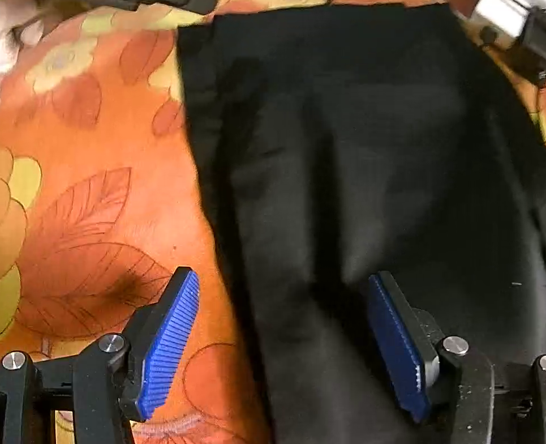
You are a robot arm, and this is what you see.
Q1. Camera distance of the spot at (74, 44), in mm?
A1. approx. 218 millimetres

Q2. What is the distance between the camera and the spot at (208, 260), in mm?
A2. approx. 150 millimetres

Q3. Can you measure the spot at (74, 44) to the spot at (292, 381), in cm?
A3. approx. 27 centimetres

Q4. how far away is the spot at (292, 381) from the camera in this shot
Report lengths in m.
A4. approx. 0.12 metres

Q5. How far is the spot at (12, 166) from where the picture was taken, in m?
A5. approx. 0.17 metres

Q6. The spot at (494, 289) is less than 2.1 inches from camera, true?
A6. no

